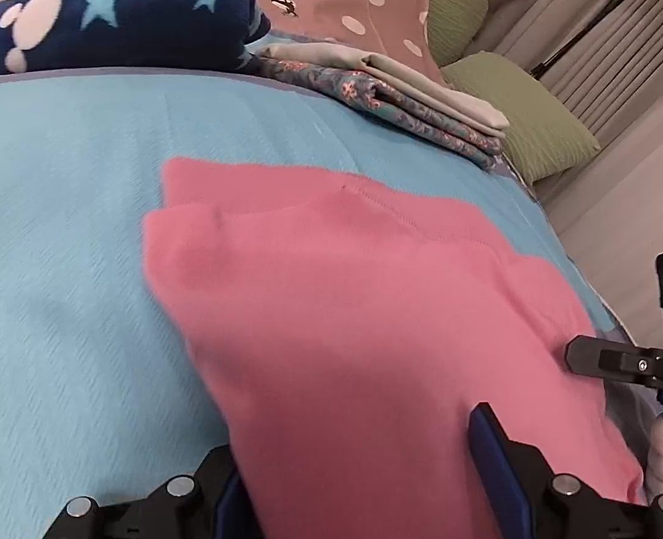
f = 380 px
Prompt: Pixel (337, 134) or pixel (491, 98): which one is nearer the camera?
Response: Going with pixel (337, 134).

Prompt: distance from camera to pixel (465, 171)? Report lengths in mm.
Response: 340 mm, roughly.

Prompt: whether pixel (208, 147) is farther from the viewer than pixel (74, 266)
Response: Yep

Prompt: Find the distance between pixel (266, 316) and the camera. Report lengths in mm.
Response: Somewhere near 113 mm.

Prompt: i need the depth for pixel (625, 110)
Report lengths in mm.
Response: I'd estimate 867 mm.

